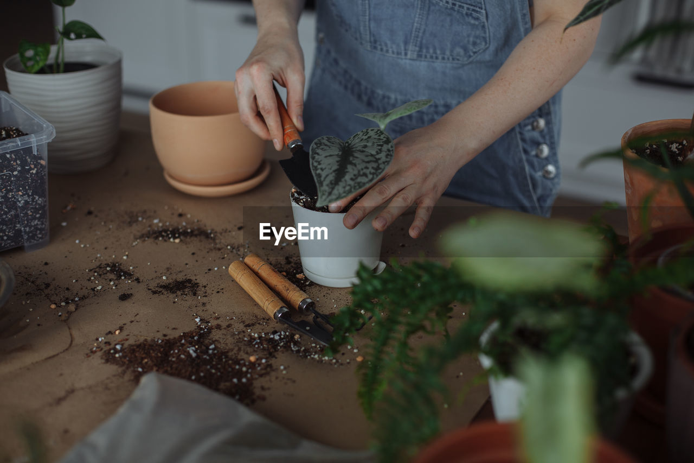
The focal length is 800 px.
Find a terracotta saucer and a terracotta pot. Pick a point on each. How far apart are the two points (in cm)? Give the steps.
Terracotta saucer: at (222, 188), depth: about 105.7 cm
Terracotta pot: at (203, 135), depth: about 101.2 cm
Offset across the image: about 6.7 cm
Depth offset = 105.7 - 101.2 = 4.5 cm
Distance = sqrt(offset across the image^2 + depth offset^2) = sqrt(6.7^2 + 4.5^2) = 8.1 cm
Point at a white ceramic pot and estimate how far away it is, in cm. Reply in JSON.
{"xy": [516, 390], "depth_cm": 62.1}
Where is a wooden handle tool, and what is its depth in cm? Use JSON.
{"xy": [280, 284], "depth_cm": 86.3}
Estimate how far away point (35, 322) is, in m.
0.83
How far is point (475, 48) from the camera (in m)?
1.11
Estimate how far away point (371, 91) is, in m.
1.21
